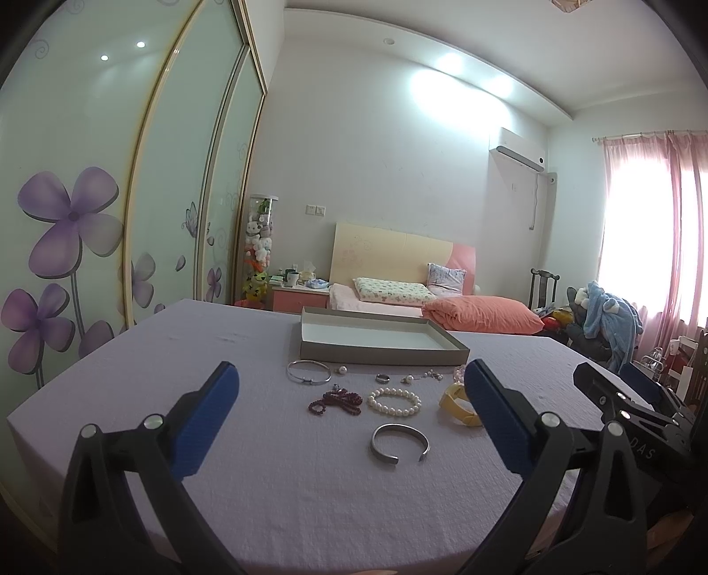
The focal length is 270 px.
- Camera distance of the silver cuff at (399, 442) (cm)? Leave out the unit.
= 27.2
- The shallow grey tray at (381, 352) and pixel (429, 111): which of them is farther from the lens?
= pixel (429, 111)
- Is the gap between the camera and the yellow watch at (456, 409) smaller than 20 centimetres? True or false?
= False
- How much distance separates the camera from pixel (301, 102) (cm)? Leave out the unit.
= 216.0
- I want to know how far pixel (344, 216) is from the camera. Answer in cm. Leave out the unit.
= 247.0
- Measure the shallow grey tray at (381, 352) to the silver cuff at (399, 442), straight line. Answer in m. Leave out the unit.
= 0.200
